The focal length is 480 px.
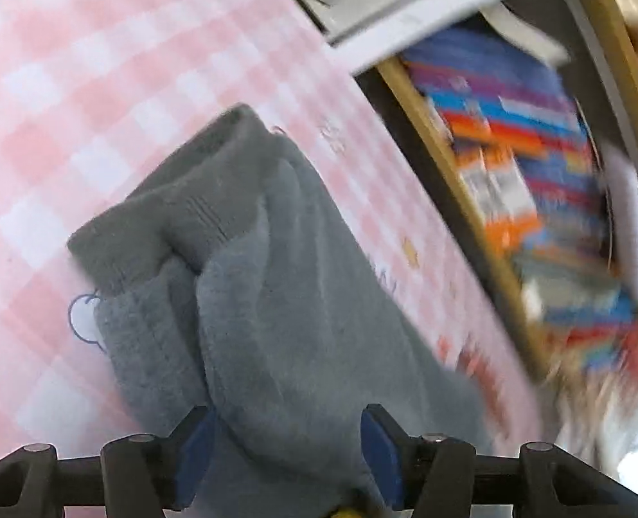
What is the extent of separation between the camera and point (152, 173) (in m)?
0.223

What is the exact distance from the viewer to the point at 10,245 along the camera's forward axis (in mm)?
154

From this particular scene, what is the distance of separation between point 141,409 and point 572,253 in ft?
2.338

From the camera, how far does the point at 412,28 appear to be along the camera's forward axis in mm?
485

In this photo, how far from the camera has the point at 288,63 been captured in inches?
16.21

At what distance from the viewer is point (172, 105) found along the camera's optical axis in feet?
0.855

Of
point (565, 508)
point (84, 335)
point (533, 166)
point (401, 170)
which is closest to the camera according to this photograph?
point (565, 508)

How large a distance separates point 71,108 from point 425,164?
532 millimetres

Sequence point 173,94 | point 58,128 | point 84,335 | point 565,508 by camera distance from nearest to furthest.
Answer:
point 565,508
point 84,335
point 58,128
point 173,94

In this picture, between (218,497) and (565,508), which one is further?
(218,497)

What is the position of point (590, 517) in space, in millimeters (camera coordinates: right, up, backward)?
(45, -41, -61)

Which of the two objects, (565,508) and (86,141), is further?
(86,141)

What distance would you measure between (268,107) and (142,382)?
0.798 ft

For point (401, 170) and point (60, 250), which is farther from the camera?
point (401, 170)

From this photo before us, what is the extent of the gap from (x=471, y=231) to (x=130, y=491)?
0.665 meters

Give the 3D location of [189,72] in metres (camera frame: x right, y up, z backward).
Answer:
(-0.081, 0.121, -0.285)

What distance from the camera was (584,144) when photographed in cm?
59.7

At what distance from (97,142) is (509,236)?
0.581m

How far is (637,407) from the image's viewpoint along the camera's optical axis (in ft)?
2.762

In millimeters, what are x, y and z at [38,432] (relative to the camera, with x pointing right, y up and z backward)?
(-97, -58, -137)

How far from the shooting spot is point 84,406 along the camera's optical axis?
0.514ft

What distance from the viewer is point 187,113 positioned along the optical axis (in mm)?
270

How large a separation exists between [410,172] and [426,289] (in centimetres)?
16.7
